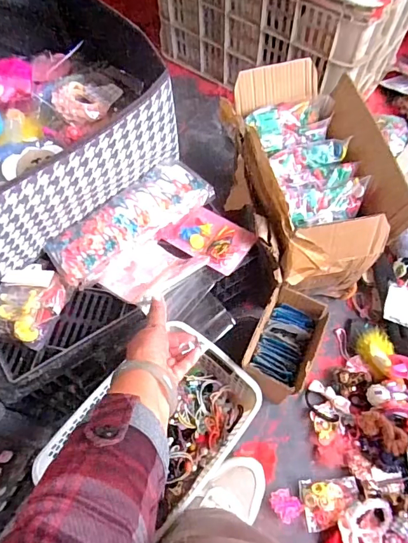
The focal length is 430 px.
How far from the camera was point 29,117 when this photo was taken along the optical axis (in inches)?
24.14

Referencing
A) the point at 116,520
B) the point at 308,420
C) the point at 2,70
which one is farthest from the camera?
the point at 308,420

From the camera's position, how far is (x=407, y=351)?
737mm

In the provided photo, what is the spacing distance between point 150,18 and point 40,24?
1.332ft

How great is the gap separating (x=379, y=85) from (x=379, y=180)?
0.560m

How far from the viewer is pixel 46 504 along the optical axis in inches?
11.49

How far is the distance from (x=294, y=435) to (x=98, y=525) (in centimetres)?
46.5

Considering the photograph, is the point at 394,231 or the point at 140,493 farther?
the point at 394,231

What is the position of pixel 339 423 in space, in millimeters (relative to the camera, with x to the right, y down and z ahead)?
(211, 238, 679)

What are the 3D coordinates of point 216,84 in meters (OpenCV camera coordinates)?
(0.030, -0.449, 1.043)

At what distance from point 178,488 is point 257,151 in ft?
1.613

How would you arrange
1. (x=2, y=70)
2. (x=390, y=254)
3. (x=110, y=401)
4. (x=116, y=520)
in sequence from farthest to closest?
(x=390, y=254), (x=2, y=70), (x=110, y=401), (x=116, y=520)

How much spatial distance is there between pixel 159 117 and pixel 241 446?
19.88 inches

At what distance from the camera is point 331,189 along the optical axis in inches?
25.21

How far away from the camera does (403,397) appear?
0.690 meters

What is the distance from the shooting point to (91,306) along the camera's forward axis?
1.971 feet

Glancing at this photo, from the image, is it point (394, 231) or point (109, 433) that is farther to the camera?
point (394, 231)

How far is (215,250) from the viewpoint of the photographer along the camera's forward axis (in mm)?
605

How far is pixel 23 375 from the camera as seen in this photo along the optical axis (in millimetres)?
550

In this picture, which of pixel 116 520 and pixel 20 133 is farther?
pixel 20 133

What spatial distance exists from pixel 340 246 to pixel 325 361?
0.791ft

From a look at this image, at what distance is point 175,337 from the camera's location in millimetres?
568

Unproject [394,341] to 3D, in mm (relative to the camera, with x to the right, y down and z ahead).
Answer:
(328, 121, 747)
